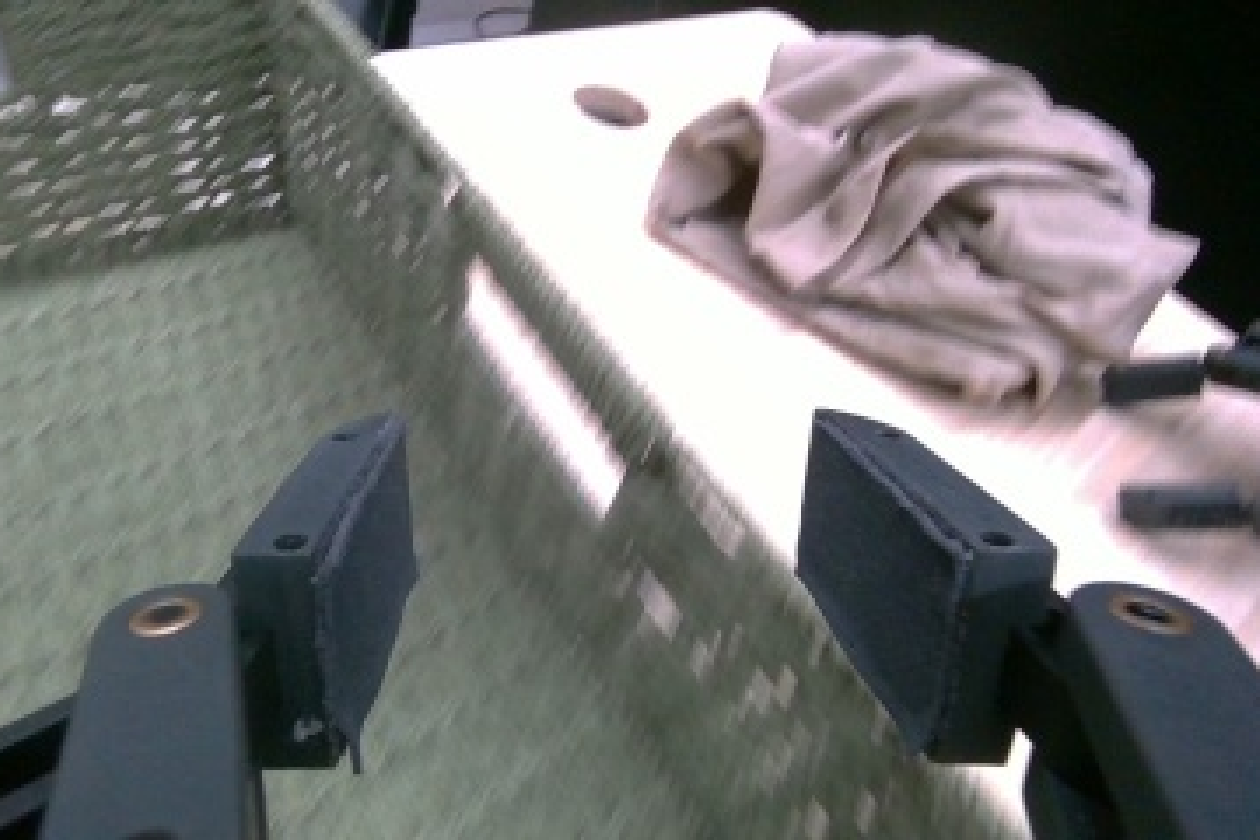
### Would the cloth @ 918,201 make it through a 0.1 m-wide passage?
no

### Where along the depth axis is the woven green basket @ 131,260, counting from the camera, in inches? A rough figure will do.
12 in

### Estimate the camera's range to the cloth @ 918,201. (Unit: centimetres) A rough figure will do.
34 cm

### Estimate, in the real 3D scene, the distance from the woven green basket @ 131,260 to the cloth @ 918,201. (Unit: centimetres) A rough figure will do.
34 cm

